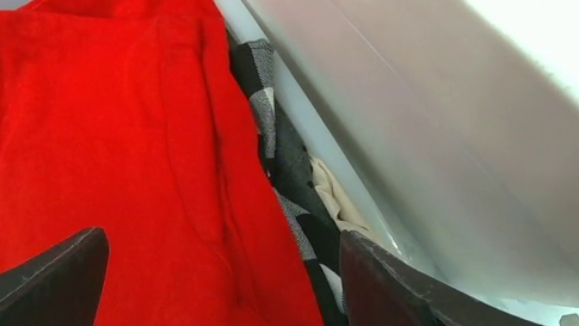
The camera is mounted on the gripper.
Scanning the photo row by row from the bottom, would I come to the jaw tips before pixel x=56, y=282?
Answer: no
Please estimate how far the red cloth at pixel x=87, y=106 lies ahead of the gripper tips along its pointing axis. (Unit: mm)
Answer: 146
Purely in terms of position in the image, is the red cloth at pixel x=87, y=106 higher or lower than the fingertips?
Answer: higher
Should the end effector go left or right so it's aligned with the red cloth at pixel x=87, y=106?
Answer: left
